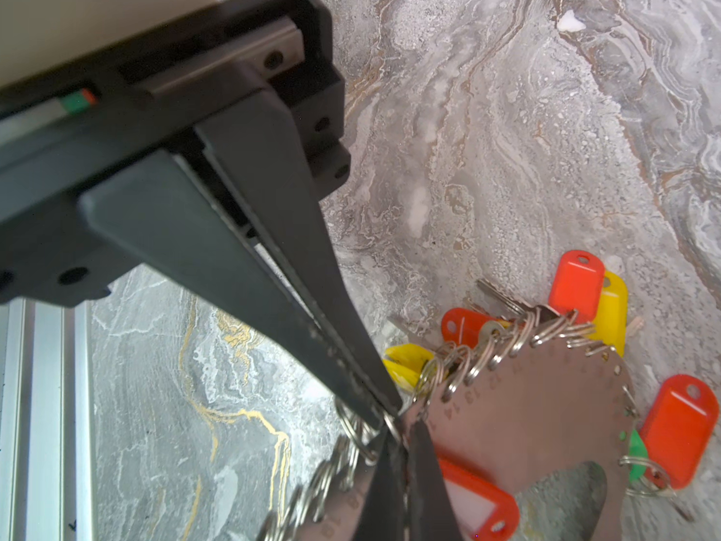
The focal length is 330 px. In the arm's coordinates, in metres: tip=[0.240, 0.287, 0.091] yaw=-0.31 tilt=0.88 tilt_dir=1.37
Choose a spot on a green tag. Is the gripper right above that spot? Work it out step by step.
Green tag: pixel (638, 448)
Spot straight below the gripper: (423, 426)
Offset right in the image ≈ 0.094 m
Offset up in the image ≈ -0.009 m
Image right, in the arm's axes = (cos(yaw), sin(yaw)) = (cos(-0.31), sin(-0.31)) = (0.952, -0.305)
Image up, in the arm's axes = (-sin(yaw), cos(yaw)) = (0.305, 0.952)
Move = offset right × image right + offset up × image up = 0.094 × (0.952, -0.305) + (-0.009) × (0.305, 0.952) = (0.087, -0.037) m
New position = tip + move = (0.240, 0.287) + (0.087, -0.037) = (0.327, 0.250) m
Length of the move = √(0.087² + (-0.037)²) = 0.095 m
Lined up (within 0.02 m)? 0.095 ≥ 0.02, so no
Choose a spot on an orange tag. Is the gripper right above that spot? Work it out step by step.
Orange tag: pixel (485, 509)
Spot straight below the gripper: (423, 426)
Offset right in the image ≈ 0.024 m
Offset up in the image ≈ -0.022 m
Image right, in the arm's axes = (cos(yaw), sin(yaw)) = (cos(-0.31), sin(-0.31)) = (0.952, -0.305)
Image up, in the arm's axes = (-sin(yaw), cos(yaw)) = (0.305, 0.952)
Move = offset right × image right + offset up × image up = 0.024 × (0.952, -0.305) + (-0.022) × (0.305, 0.952) = (0.016, -0.028) m
New position = tip + move = (0.240, 0.287) + (0.016, -0.028) = (0.256, 0.259) m
Length of the move = √(0.016² + (-0.028)²) = 0.032 m
Lined up (within 0.02 m)? 0.032 ≥ 0.02, so no
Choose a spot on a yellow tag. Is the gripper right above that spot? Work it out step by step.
Yellow tag: pixel (612, 308)
Spot straight below the gripper: (423, 426)
Offset right in the image ≈ 0.097 m
Offset up in the image ≈ 0.050 m
Image right, in the arm's axes = (cos(yaw), sin(yaw)) = (cos(-0.31), sin(-0.31)) = (0.952, -0.305)
Image up, in the arm's axes = (-sin(yaw), cos(yaw)) = (0.305, 0.952)
Move = offset right × image right + offset up × image up = 0.097 × (0.952, -0.305) + 0.050 × (0.305, 0.952) = (0.108, 0.018) m
New position = tip + move = (0.240, 0.287) + (0.108, 0.018) = (0.348, 0.305) m
Length of the move = √(0.108² + 0.018²) = 0.109 m
Lined up (within 0.02 m)? 0.109 ≥ 0.02, so no
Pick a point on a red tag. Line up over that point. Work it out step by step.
Red tag: pixel (680, 423)
Spot straight below the gripper: (423, 426)
Offset right in the image ≈ 0.114 m
Offset up in the image ≈ 0.001 m
Image right, in the arm's axes = (cos(yaw), sin(yaw)) = (cos(-0.31), sin(-0.31)) = (0.952, -0.305)
Image up, in the arm's axes = (-sin(yaw), cos(yaw)) = (0.305, 0.952)
Move = offset right × image right + offset up × image up = 0.114 × (0.952, -0.305) + 0.001 × (0.305, 0.952) = (0.109, -0.034) m
New position = tip + move = (0.240, 0.287) + (0.109, -0.034) = (0.349, 0.253) m
Length of the move = √(0.109² + (-0.034)²) = 0.114 m
Already lined up (within 0.02 m)? 0.114 ≥ 0.02, so no
